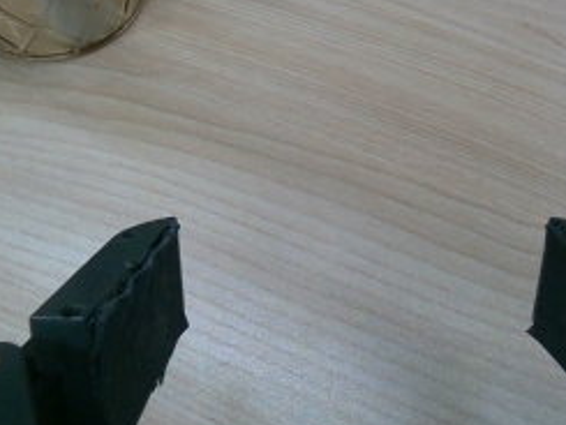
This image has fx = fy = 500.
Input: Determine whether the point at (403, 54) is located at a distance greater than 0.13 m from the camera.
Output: Yes
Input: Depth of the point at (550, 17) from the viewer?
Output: About 0.206 m
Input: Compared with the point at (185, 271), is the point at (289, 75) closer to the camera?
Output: No
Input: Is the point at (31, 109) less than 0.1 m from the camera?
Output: No
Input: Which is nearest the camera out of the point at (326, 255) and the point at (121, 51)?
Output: The point at (326, 255)
